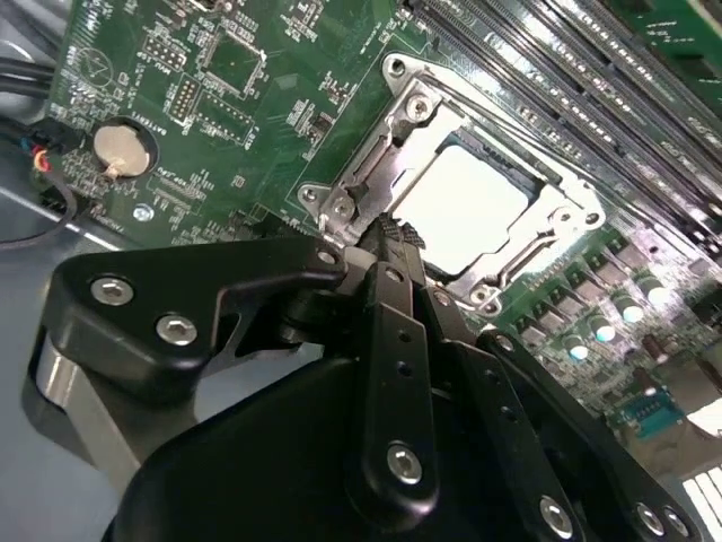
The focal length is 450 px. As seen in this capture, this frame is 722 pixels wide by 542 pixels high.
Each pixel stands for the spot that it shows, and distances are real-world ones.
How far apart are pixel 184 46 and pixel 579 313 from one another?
189mm

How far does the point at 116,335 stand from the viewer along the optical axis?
64 mm

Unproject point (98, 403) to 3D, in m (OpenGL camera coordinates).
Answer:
(-0.039, -0.020, -0.066)

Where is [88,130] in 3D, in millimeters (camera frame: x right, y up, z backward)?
(-100, 51, -164)

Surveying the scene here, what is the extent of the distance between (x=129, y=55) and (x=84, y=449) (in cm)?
12.9

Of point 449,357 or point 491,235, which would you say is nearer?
point 449,357

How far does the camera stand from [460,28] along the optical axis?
137 mm

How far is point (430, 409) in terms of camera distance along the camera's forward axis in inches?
2.96

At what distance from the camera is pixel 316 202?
0.571 feet

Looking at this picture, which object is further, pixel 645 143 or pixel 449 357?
pixel 645 143

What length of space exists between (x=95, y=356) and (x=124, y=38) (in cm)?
12.4

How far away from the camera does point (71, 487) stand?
0.261 metres

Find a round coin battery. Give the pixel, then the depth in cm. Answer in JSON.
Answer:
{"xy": [121, 147], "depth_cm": 16.0}

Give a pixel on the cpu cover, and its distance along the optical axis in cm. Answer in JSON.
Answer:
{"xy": [377, 169], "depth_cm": 15.9}

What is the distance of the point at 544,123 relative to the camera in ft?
0.497

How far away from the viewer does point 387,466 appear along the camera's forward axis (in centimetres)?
6.1

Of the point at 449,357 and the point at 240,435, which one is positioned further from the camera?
the point at 449,357

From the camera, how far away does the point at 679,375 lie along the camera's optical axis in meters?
0.204

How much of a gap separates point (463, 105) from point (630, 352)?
5.73 inches
